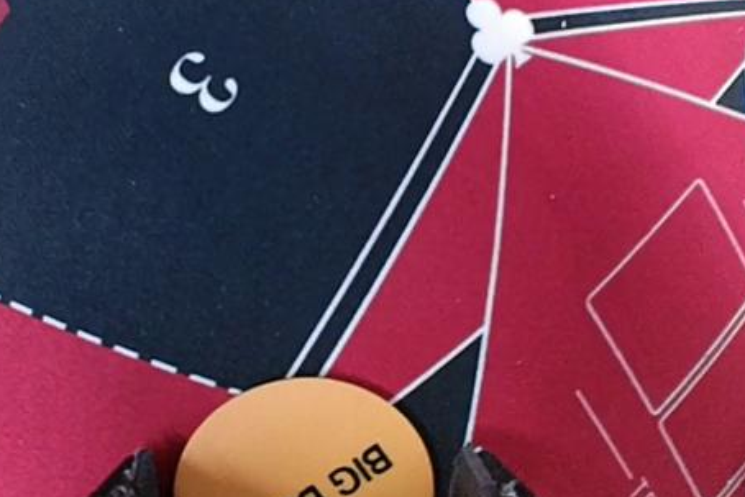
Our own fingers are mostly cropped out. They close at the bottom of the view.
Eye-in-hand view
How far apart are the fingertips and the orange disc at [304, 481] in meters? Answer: 0.002 m
